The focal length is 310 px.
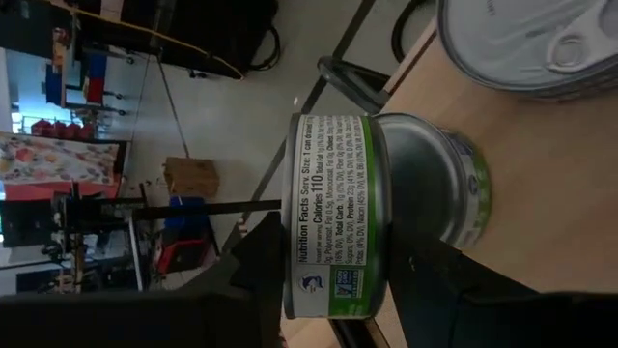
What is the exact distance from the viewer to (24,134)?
15.675 ft

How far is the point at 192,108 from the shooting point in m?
2.957

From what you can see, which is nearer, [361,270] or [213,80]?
[361,270]

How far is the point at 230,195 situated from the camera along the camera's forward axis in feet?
7.771

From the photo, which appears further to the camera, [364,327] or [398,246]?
[364,327]

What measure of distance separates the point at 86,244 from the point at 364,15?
4.032 m

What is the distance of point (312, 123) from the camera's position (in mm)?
110

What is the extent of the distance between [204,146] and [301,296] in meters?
2.839

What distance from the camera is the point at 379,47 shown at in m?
1.286

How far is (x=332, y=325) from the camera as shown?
0.283m

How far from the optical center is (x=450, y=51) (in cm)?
14.4

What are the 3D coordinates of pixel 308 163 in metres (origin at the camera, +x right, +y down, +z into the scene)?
(-0.001, -0.004, 0.098)

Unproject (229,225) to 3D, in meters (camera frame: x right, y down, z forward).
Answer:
(-0.644, 0.386, 2.465)

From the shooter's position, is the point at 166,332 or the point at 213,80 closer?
the point at 166,332

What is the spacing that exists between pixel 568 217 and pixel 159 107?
430.6 centimetres

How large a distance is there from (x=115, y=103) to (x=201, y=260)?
150.07 inches

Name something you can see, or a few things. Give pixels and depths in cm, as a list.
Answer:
- green-labelled tin [332,217]: 9.2 cm

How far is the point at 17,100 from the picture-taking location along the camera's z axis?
175.75 inches
